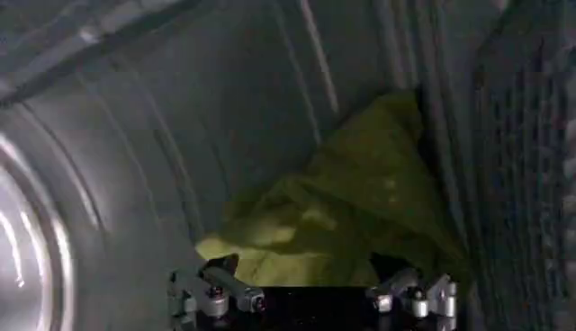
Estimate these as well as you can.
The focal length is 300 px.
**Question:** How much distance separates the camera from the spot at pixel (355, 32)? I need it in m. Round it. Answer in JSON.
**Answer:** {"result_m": 0.15}

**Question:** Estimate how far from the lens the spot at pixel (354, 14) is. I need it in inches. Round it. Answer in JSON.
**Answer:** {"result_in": 6}

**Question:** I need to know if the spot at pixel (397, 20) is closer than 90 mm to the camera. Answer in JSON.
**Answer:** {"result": false}

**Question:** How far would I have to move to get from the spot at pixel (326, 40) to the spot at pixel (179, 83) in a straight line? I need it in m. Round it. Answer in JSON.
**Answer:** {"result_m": 0.08}

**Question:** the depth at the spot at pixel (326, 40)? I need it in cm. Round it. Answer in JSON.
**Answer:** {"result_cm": 15}

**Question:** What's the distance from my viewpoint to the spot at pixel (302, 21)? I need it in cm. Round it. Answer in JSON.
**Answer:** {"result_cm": 15}

